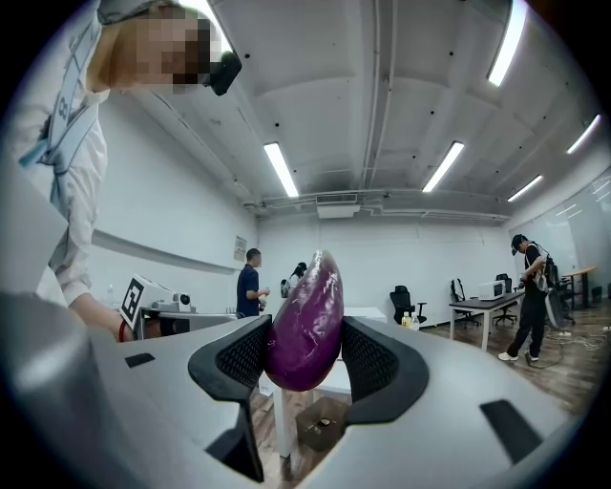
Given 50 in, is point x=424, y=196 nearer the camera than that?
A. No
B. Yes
A.
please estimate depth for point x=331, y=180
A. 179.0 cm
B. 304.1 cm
B.
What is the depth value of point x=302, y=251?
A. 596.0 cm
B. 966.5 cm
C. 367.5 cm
C.
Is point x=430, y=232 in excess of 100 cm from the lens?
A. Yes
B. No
A.
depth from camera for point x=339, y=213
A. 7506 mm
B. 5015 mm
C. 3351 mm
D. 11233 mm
C.
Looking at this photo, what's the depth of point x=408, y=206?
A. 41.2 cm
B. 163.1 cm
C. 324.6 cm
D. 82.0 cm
C.
